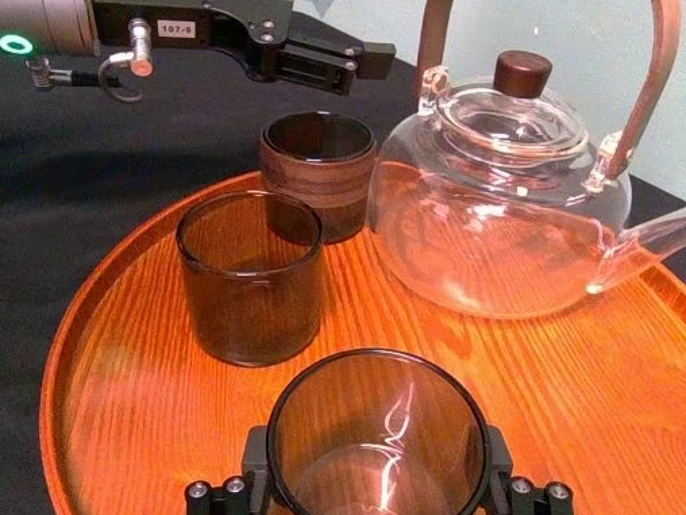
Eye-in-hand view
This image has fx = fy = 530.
> Which is nearer to the camera, would you say: the point at <161, 196> or the point at <166, 458>?
the point at <166, 458>
> Tell me the distance from the viewpoint to the point at <155, 172>. [m] A rough figure will do.
around 0.41m
> camera to the point at <543, 299> distance pls
[m] A rough figure will do.
around 0.27m
> What's the distance to the point at <70, 89> from the camera position, in m? A rough figure will do.
around 0.52m
